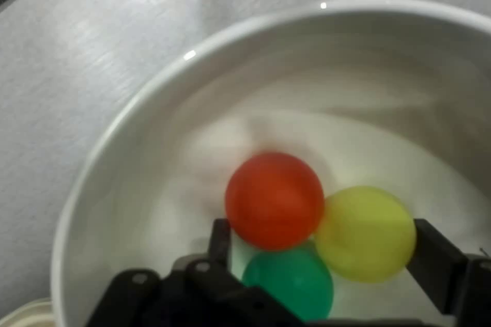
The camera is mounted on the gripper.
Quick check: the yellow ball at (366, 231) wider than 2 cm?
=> yes
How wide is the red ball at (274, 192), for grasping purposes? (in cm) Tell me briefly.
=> Approximately 4.1 cm.
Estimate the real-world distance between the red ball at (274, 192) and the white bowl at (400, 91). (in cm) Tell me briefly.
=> Estimated: 5.9 cm.
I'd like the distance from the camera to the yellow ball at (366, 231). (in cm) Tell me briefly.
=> Its depth is about 15.6 cm.
